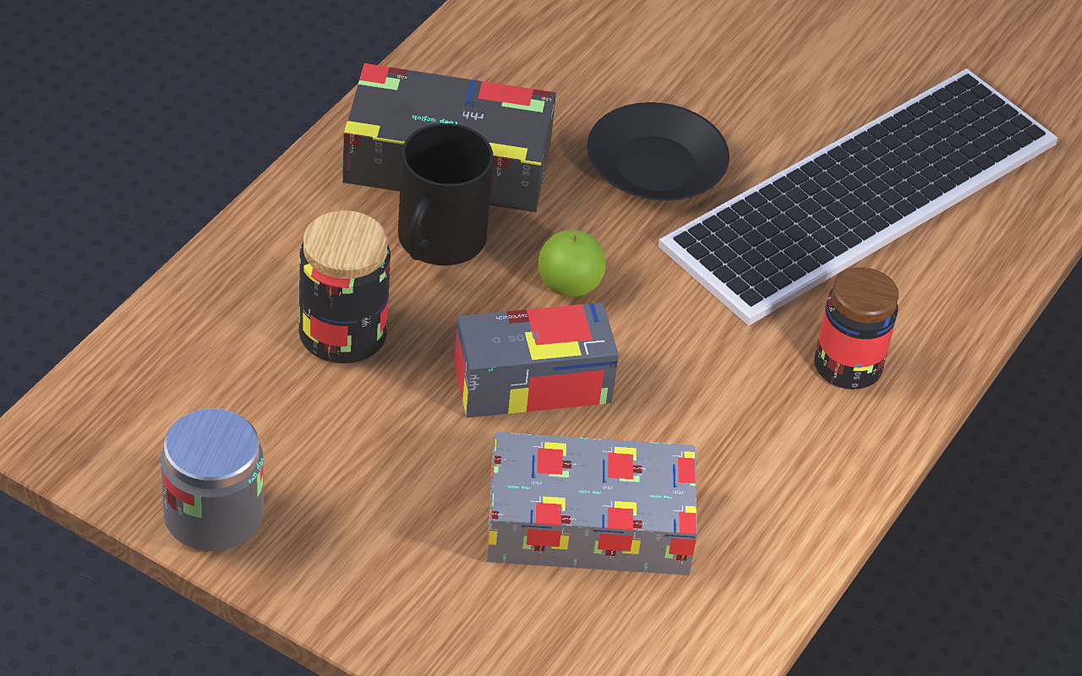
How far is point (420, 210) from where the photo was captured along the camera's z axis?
2426mm

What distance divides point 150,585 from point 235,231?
64.4 cm

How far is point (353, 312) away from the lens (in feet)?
7.722

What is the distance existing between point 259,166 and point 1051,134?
1.210 metres

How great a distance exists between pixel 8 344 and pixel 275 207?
817 millimetres

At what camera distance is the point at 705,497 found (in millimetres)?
2334

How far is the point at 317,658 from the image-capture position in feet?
7.188

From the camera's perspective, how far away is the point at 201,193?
3.446 m

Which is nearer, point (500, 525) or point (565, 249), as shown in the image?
point (500, 525)

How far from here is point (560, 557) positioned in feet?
7.407

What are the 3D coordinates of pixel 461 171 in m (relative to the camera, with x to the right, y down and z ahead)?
(-0.077, -0.161, 2.525)

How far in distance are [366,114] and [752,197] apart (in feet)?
1.274

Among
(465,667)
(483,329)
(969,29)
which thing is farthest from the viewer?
(969,29)

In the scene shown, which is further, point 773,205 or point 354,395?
point 773,205

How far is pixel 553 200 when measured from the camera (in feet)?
8.455

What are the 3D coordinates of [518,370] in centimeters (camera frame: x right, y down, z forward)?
(-2.0, 2.9, 234.1)

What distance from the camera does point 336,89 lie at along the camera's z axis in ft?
11.823

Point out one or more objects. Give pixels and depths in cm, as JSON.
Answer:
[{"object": "keyboard", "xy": [855, 195], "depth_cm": 259.4}]
